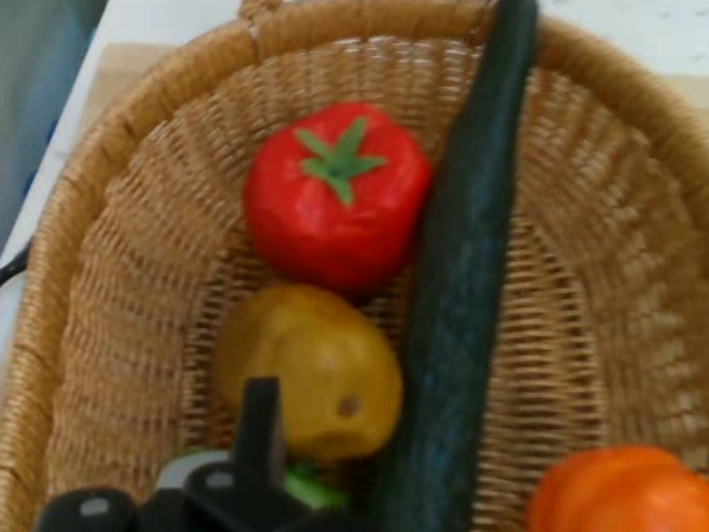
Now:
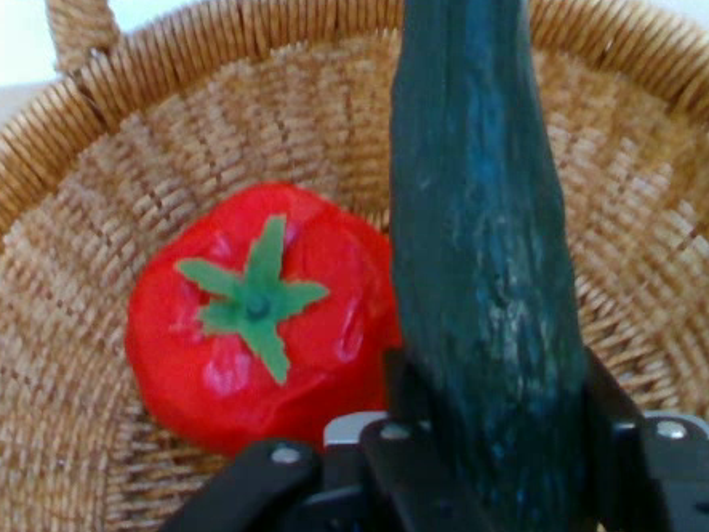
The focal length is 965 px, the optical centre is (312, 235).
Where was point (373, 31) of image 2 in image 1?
[438, 37]
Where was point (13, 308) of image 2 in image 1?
[164, 161]
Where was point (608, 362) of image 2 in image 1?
[545, 278]
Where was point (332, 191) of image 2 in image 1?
hidden
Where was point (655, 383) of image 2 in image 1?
[573, 294]
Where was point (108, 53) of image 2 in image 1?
[273, 10]
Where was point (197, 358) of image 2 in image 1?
[295, 189]
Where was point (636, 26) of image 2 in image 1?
[601, 56]
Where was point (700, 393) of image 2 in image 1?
[600, 303]
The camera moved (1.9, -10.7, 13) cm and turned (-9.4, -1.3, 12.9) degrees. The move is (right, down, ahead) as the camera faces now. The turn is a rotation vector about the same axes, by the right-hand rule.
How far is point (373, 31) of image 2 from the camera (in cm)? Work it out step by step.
Same point in image 1: (438, 37)
Lens distortion: small
With the camera's turn undone = (438, 37) rotated by (9.4, 1.3, -12.9) degrees = (399, -162)
Parallax in y = -162 − 31 = -193 px
Pixels from centre = -162 − 235 = -397 px
Depth = (focal length × move down − pixels from centre × move ahead) ÷ parallax = (965 × (-10.7) − (-397) × 13) ÷ (-193) = (-10325.5 − (-5161)) ÷ (-193) = -5164.5 ÷ (-193) = 26.8 cm
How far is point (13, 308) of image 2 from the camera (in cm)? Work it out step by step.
Same point in image 1: (164, 161)
Lens distortion: small
With the camera's turn undone = (164, 161) rotated by (9.4, 1.3, -12.9) degrees = (152, 34)
Parallax in y = 34 − 308 = -274 px
Pixels from centre = 34 − 235 = -201 px
Depth = (focal length × move down − pixels from centre × move ahead) ÷ parallax = (965 × (-10.7) − (-201) × 13) ÷ (-274) = (-10325.5 − (-2613)) ÷ (-274) = -7712.5 ÷ (-274) = 28.1 cm
